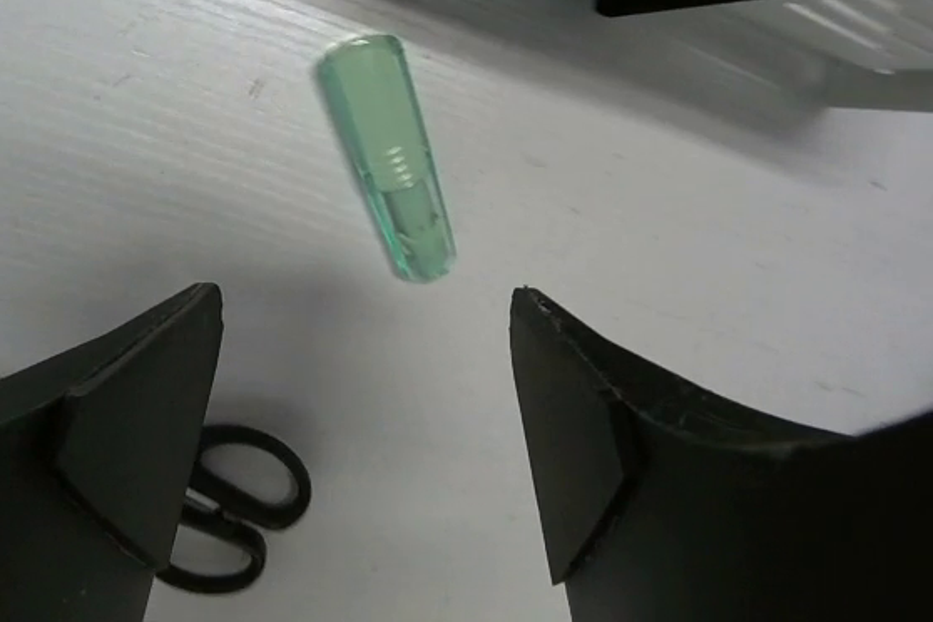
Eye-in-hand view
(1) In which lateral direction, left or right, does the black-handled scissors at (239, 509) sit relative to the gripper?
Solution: Left.
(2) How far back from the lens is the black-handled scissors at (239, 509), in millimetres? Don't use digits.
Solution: Two hundred thirty-four millimetres.
